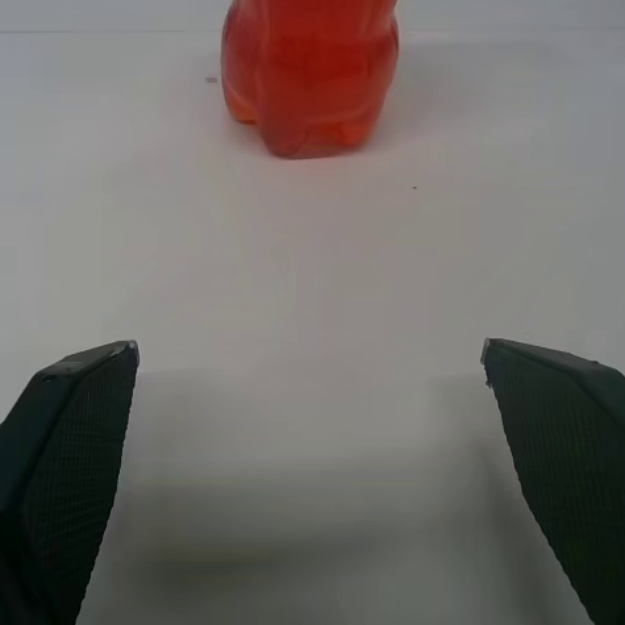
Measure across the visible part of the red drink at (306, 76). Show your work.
True size: about 6.1 cm
Edge pixels: (221, 76), (394, 76)
Size in the image = 394 - 221 = 173 px
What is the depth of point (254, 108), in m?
0.186
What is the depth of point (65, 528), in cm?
6.7
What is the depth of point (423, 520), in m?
0.106
